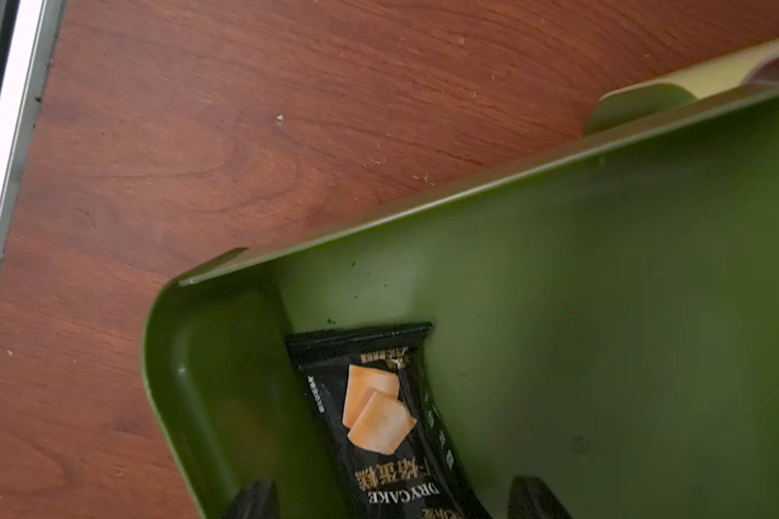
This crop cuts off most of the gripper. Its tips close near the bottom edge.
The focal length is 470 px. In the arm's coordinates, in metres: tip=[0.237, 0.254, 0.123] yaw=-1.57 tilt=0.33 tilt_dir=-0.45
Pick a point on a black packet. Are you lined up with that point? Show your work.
Black packet: pixel (407, 483)
Where the gripper would land: (373, 366)
Error right in the image ≈ 0.012 m
Error up in the image ≈ -0.040 m
Image right, in the arm's axes = (cos(yaw), sin(yaw)) = (cos(-1.57), sin(-1.57)) = (0.001, -1.000)
Image up, in the arm's axes = (-sin(yaw), cos(yaw)) = (1.000, 0.001)
Move = error right × image right + error up × image up = 0.012 × (0.001, -1.000) + (-0.040) × (1.000, 0.001) = (-0.040, -0.012) m
Goal = tip + move = (0.237, 0.254) + (-0.040, -0.012) = (0.197, 0.242) m
Length of the move = √((-0.040)² + (-0.012)²) = 0.042 m
Lined up (within 0.02 m)? 0.042 ≥ 0.02, so no
